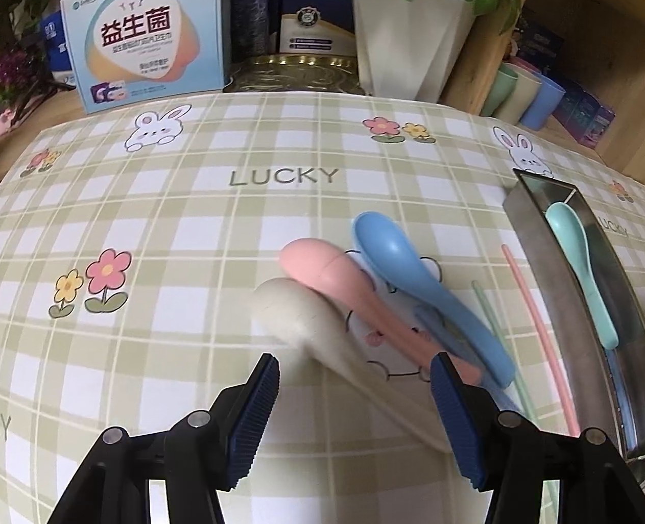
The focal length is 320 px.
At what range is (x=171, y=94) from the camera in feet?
1.341

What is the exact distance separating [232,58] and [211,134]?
10.96 inches

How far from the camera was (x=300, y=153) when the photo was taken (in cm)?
27.9

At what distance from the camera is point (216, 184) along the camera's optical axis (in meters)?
0.248

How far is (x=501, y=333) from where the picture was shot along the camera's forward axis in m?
0.186

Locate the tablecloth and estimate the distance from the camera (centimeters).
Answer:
[161,224], 22.0 centimeters

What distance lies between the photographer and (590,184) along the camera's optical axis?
0.335m

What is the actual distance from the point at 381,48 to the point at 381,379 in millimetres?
377

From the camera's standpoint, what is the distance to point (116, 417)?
0.137m

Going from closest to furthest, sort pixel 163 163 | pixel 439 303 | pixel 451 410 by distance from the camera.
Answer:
pixel 451 410
pixel 439 303
pixel 163 163

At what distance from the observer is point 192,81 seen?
1.302 ft

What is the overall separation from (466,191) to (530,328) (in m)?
0.142

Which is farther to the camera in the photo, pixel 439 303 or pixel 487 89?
pixel 487 89

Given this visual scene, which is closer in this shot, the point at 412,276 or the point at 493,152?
the point at 412,276

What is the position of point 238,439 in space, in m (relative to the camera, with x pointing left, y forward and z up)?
(0.023, 0.071, -0.046)

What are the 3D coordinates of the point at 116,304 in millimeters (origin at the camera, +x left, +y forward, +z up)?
(140, 179, -27)

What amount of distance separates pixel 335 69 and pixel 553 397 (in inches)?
22.21

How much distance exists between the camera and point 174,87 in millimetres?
399
